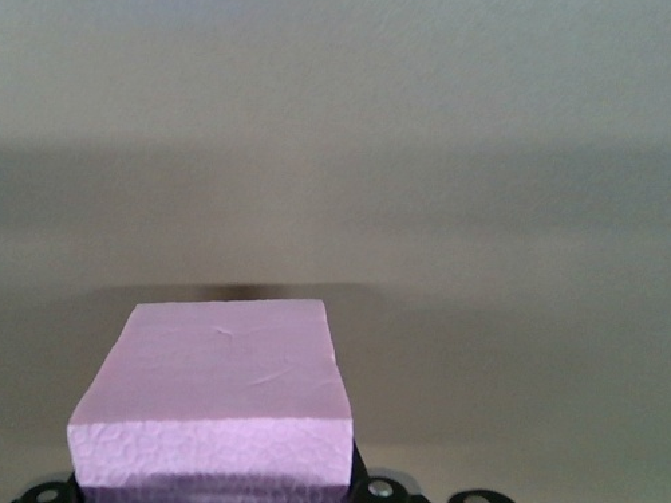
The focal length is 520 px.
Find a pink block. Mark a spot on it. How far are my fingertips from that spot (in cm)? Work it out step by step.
Where the fingertips would meet: pixel (228, 436), depth ≈ 16.4 cm
Pink block: pixel (210, 427), depth ≈ 10.7 cm
Forward = object depth − fingertip depth = 10.7 − 16.4 = -5.7 cm
Right of the fingertips ≈ 0.0 cm
Down from the fingertips ≈ -2.3 cm
Total distance = √(forward² + right² + down²) = √((-5.7)² + 0.0² + (-2.3)²) = 6.1 cm
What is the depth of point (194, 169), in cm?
18.2
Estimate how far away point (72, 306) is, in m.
0.200
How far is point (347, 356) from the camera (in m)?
0.207
